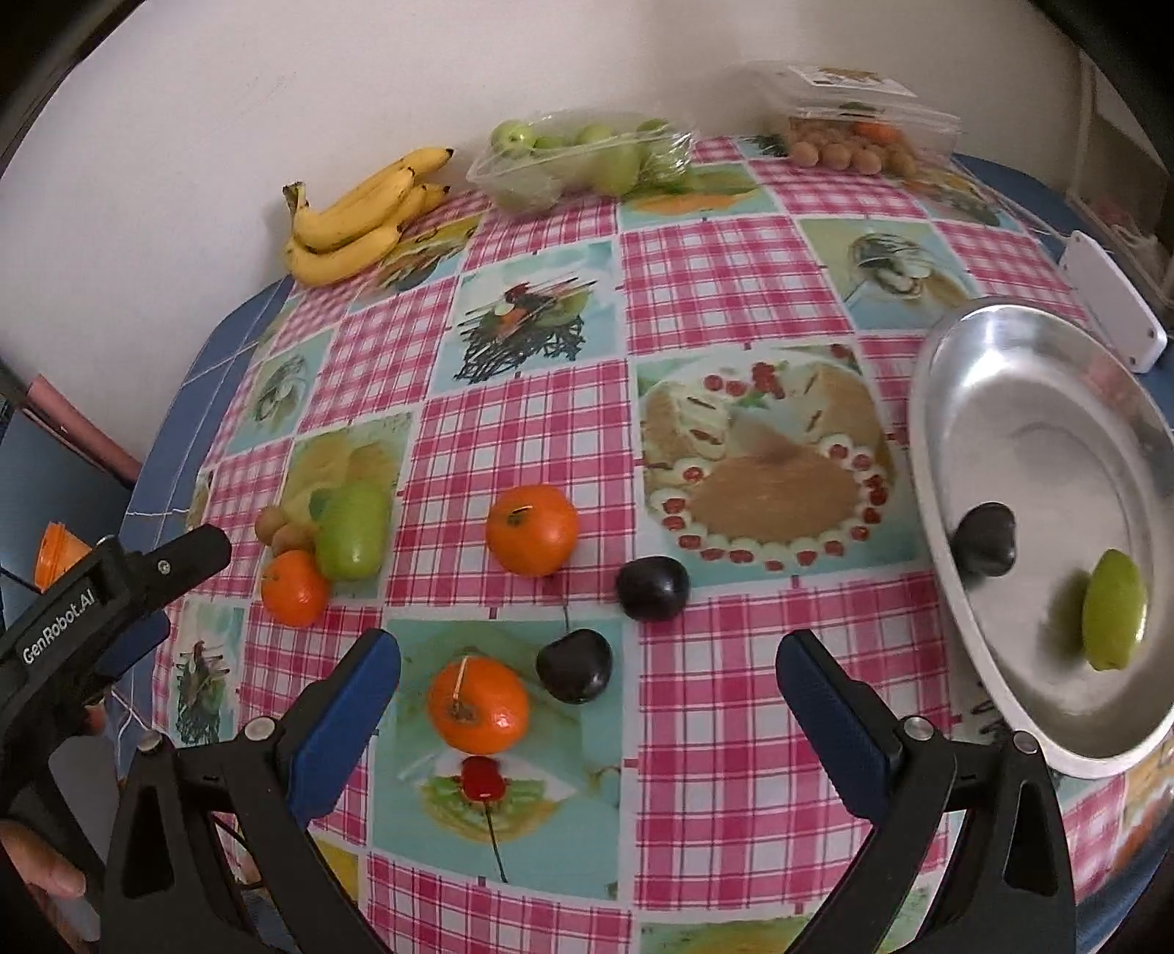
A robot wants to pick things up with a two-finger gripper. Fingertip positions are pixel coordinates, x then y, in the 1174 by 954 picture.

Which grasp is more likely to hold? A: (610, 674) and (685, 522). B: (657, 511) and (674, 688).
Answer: B

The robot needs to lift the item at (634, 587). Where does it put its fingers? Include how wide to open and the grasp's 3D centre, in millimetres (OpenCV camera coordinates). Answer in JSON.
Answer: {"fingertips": [[588, 600], [721, 596]], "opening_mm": 50, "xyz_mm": [26, 35, 161]}

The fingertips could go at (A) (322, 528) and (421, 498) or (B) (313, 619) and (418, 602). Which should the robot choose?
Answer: A

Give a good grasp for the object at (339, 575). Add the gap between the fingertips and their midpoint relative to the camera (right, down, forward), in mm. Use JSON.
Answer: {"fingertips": [[351, 601], [381, 480]], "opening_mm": 66, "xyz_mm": [-111, 18, 209]}

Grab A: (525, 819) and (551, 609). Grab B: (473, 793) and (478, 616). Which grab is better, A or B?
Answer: B

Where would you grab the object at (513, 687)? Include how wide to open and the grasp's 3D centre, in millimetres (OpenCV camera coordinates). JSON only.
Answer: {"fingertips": [[491, 779], [492, 633]], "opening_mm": 58, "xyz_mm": [-35, 77, 156]}

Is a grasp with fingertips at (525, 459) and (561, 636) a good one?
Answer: Yes

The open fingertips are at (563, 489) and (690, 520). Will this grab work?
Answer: No

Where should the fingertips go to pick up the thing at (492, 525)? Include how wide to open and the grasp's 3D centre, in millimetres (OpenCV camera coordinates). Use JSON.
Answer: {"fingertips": [[492, 589], [591, 488]], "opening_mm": 58, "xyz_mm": [-17, 14, 182]}

